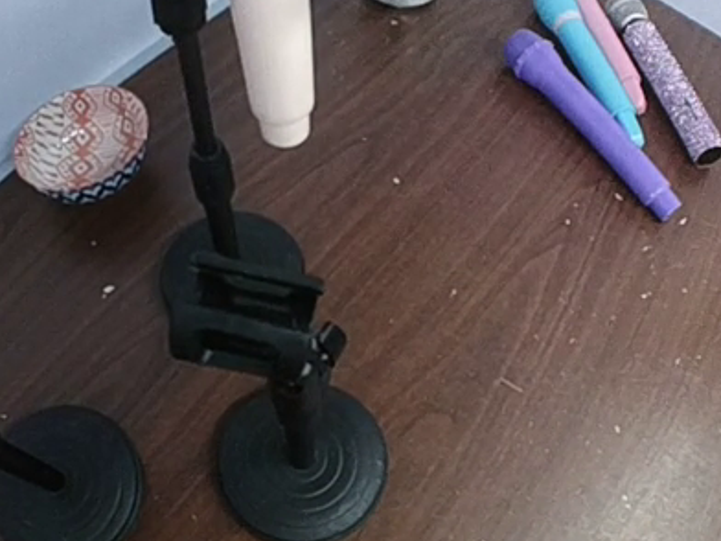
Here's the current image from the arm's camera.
1. For the spot at pixel x=251, y=527 and the spot at pixel x=604, y=405, whose distance to the camera is larger?
spot at pixel x=604, y=405
2. What distance is the spot at pixel x=243, y=339 from the camera at in cm? Just the number.
20.5
3. Say the depth of the spot at pixel x=92, y=284. In cm, please. Just the number.
45.3
4. Guess how far the spot at pixel x=534, y=232 is from the lens. In cm, please. Just the number.
50.6
5. Guess how far the spot at pixel x=383, y=232 is from the lens. In cm, please. Just the number.
49.4
6. Can you tell how far the spot at pixel x=585, y=232 is from the camera in cm? Just the number.
51.1
